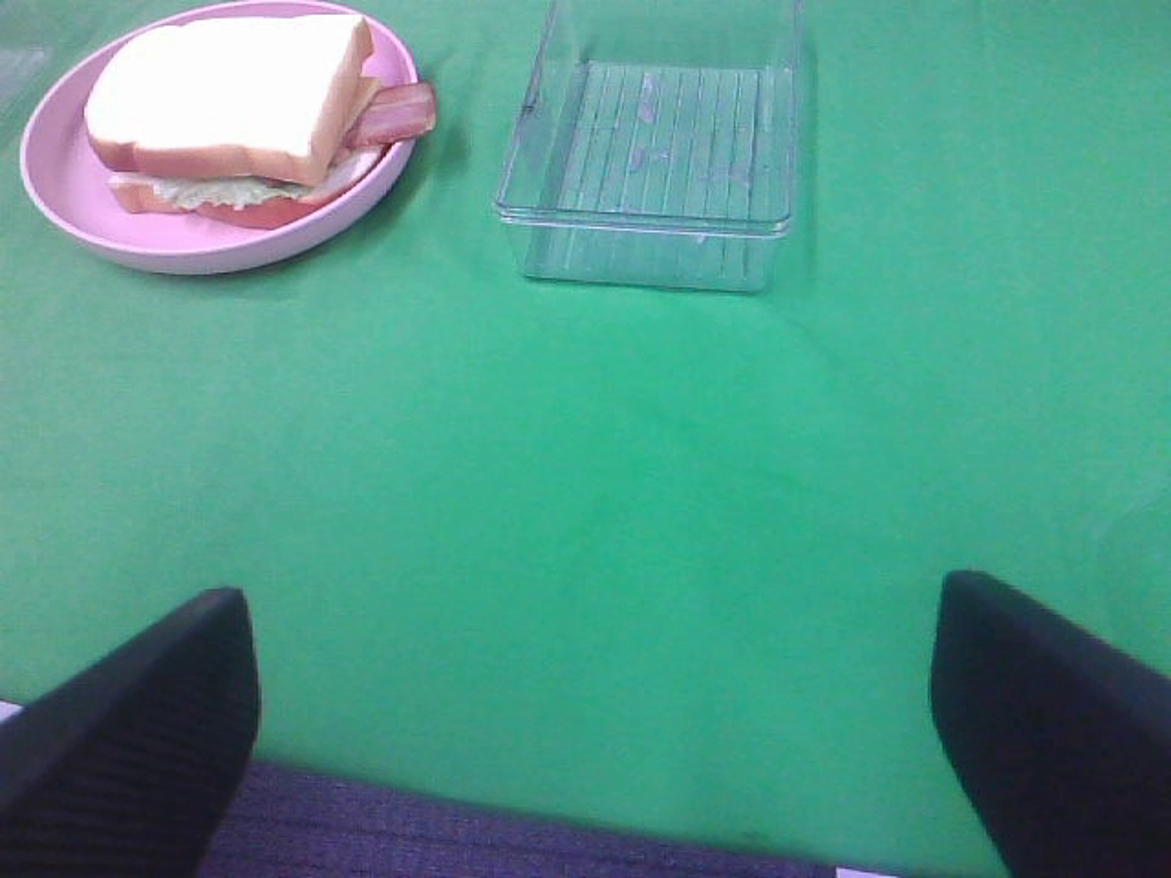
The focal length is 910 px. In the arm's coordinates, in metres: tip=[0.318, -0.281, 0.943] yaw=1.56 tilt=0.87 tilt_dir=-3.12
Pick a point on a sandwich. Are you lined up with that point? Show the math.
Sandwich: at (242, 119)
Going straight down, the gripper lands at: (589, 807)
Offset right in the picture: about -0.162 m
Offset up in the picture: about 0.297 m
Picture right, in the arm's axes = (cos(yaw), sin(yaw)) = (cos(1.56), sin(1.56)) = (0.011, 1.000)
Picture up, in the arm's axes = (-sin(yaw), cos(yaw)) = (-1.000, 0.011)
Move = offset right * picture right + offset up * picture up = -0.162 * (0.011, 1.000) + 0.297 * (-1.000, 0.011) = (-0.299, -0.159) m
Goal = tip + move = (0.318, -0.281) + (-0.299, -0.159) = (0.019, -0.440) m
Length of the move = sqrt((-0.299)^2 + (-0.159)^2) = 0.339 m
Lined up (within 0.02 m)? 0.339 >= 0.02, so no
